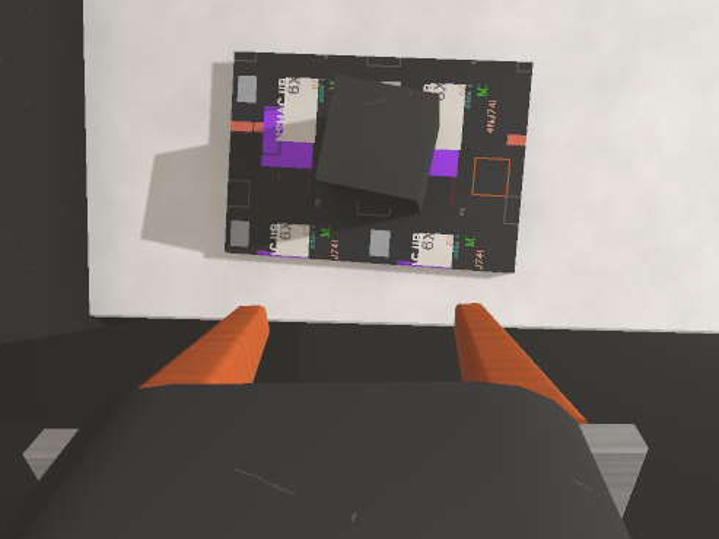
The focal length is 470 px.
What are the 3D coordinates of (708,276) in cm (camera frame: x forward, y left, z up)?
(30.5, -24.3, -0.4)

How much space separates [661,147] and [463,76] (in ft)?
0.48

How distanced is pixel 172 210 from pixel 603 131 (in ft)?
1.05

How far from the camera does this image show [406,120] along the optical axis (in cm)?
27.0

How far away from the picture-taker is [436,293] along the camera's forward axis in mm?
337

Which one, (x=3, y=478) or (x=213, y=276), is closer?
(x=213, y=276)

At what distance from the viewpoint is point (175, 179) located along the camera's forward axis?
14.61 inches

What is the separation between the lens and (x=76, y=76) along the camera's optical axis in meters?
0.38

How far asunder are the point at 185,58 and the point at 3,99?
0.12 metres

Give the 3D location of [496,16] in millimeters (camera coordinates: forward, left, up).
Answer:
(331, -97, 177)

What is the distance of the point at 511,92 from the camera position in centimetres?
31.9

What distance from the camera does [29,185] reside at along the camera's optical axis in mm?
333

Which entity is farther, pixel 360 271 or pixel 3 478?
pixel 3 478

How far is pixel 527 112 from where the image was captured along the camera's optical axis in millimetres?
317

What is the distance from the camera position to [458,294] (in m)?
0.33

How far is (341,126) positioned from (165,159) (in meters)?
0.17
